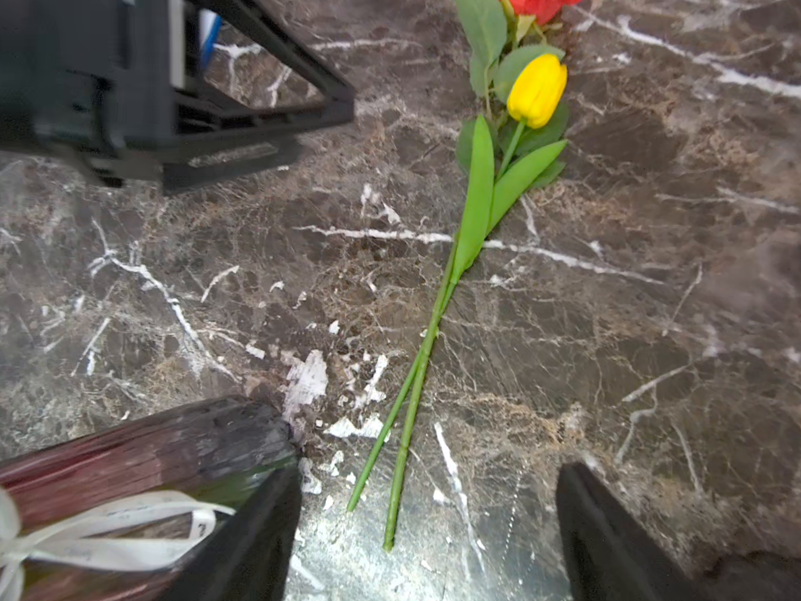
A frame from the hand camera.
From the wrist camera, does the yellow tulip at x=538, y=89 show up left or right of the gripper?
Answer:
Right
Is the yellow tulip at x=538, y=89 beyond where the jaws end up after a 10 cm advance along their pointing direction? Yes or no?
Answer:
Yes
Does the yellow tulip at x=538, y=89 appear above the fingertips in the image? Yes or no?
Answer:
Yes
